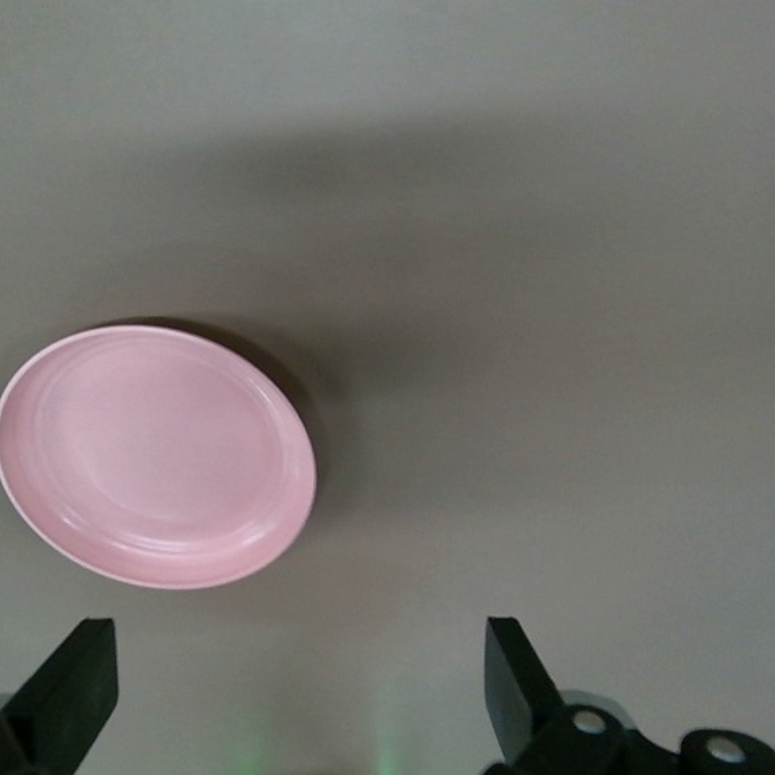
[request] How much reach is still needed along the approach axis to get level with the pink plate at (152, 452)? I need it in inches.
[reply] 9.7
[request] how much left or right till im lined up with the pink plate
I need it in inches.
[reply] 4.5 left
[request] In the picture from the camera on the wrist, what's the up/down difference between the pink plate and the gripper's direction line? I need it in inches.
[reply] 0.1 up
